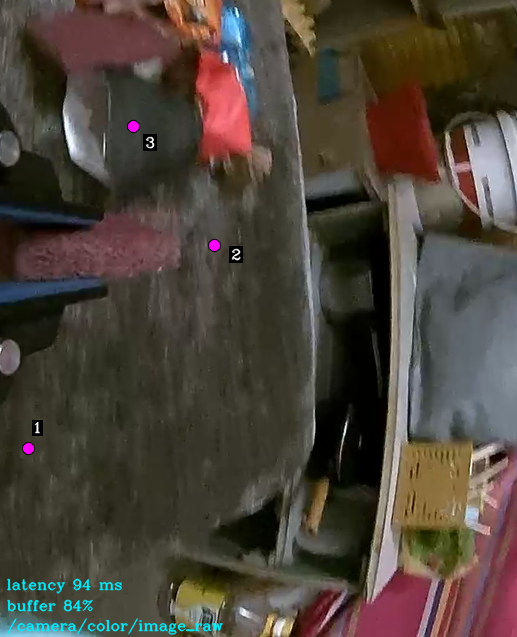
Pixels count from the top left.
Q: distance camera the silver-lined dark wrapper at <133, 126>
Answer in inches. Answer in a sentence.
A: It's about 8.4 inches away.
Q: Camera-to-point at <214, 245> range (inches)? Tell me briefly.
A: 14.1 inches or so.
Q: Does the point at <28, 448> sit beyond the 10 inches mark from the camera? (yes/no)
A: No.
